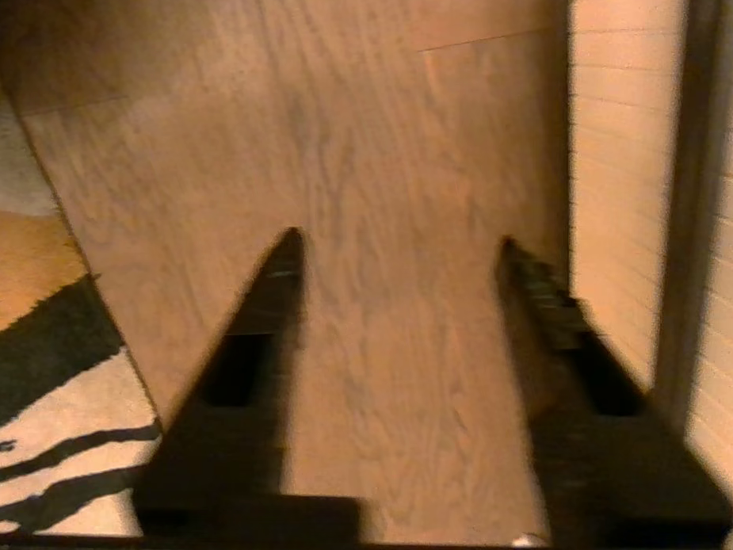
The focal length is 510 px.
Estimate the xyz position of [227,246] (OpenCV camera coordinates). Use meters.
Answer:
(-0.142, -0.028, 0.517)

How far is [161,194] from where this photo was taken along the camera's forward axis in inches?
19.13

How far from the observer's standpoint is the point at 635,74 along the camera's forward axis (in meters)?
0.31

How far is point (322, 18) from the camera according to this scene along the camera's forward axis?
0.47m

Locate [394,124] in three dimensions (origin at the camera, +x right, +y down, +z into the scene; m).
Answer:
(0.027, -0.148, 0.506)

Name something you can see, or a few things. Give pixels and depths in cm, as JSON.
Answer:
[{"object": "wood floor", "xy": [354, 150], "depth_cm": 50.7}]

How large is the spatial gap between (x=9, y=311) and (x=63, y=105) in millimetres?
212

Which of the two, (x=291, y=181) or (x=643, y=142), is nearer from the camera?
(x=643, y=142)

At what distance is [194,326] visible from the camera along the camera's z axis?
54.3 cm

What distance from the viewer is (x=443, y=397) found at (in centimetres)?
62.9

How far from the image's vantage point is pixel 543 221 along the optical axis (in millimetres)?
561

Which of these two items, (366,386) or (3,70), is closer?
(3,70)

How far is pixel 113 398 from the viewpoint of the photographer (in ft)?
1.82

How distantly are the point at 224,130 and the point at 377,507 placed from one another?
51.1cm

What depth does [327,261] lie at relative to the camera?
54.4 cm

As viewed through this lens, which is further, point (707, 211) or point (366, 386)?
point (366, 386)

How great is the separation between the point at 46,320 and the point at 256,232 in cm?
22.9

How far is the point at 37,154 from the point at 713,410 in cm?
54.8
